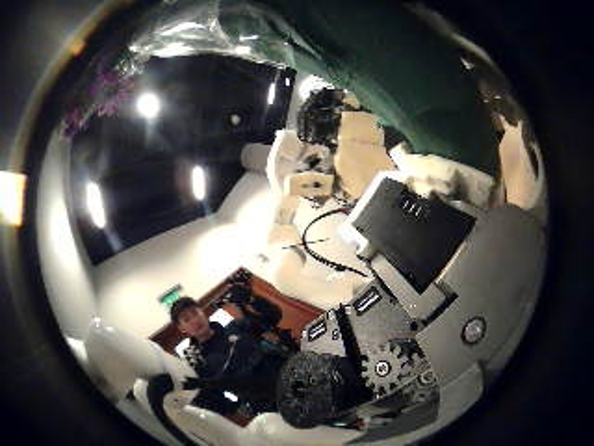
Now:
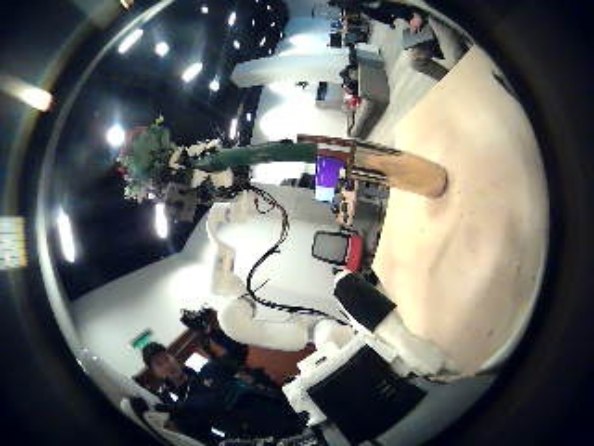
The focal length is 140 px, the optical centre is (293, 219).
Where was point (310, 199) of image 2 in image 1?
hidden
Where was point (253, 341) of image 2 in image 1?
[299, 297]
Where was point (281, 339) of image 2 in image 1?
[326, 298]
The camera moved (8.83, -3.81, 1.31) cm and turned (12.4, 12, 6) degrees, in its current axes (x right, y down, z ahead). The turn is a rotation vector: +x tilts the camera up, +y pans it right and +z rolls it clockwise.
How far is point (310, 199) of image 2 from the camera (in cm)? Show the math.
Match in image 1: hidden, so can't triangulate
Depth by eye ≈ 244.8 cm
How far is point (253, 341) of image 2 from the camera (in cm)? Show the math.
Match in image 1: (299, 297)
Lens distortion: too large to triangulate
Depth by eye ≈ 32.2 cm
